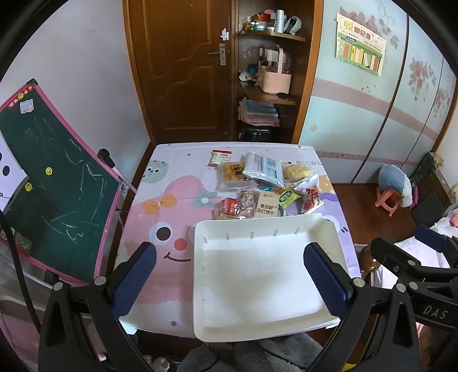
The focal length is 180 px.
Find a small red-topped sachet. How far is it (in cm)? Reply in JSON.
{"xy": [219, 157], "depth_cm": 61.1}
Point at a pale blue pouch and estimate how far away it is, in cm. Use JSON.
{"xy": [265, 169], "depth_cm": 50.3}
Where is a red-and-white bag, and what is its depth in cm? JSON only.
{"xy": [311, 197], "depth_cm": 43.2}
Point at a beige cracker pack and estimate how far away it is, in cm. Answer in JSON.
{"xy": [268, 206], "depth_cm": 45.1}
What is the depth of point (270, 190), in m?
0.506
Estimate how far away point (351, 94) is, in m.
0.750
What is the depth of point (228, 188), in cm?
52.5
